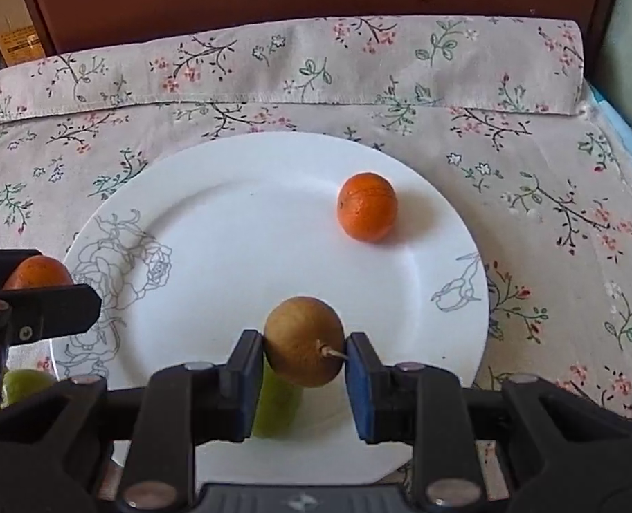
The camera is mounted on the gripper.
Please tell me the depth of the spot at pixel (341, 195) as seen from the camera. I need it in centimeters. Leave out the unit. -> 25.0
How far from the camera would you say the spot at pixel (309, 144) is? I need it in centimeters. Leave out the unit. -> 29.0
How far is it from the spot at pixel (341, 195) over to the spot at pixel (309, 144)? I need it in centimeters. Leave out the unit. -> 5.5
Camera-to-spot at pixel (487, 354) range? I need it in centimeters. Leave out the unit. -> 22.6
What distance is the spot at pixel (34, 414) from the camera at? I need it in centimeters. Leave out the unit. -> 7.6
Checking: how far is the spot at pixel (138, 42) from my camera right now? I need it in centimeters. Leave out the unit. -> 33.1
